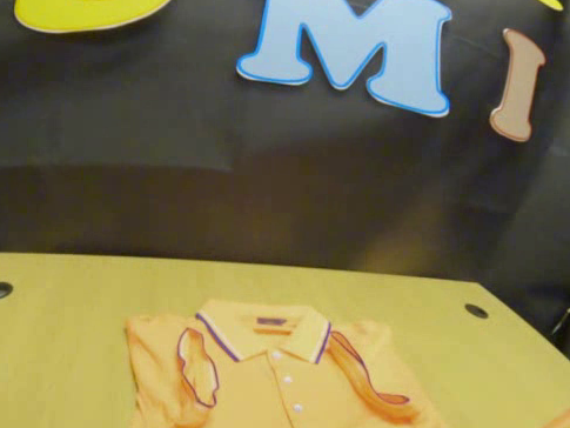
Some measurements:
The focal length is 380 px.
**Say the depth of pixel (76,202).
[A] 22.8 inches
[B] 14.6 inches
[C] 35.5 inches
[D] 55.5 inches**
A

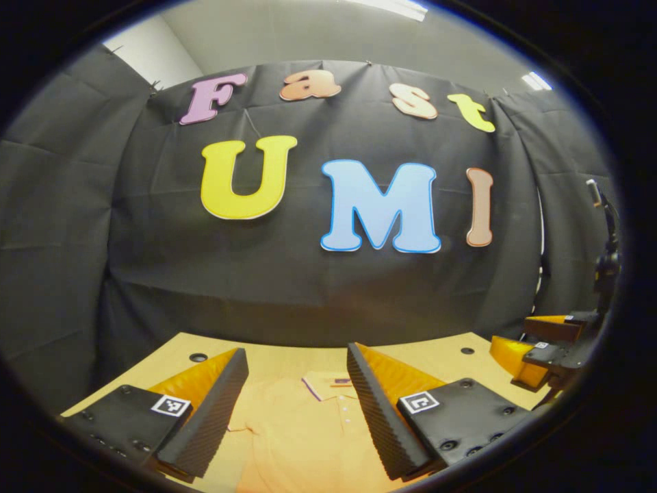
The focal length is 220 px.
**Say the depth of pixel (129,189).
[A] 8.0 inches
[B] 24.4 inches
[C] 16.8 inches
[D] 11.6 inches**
B

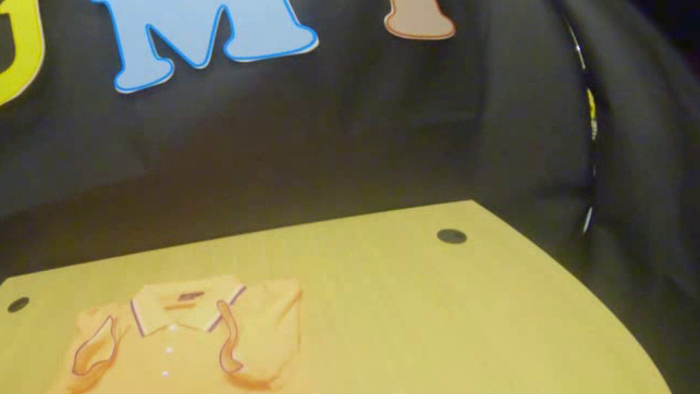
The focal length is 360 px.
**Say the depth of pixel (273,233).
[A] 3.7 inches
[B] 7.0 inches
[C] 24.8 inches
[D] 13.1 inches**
C

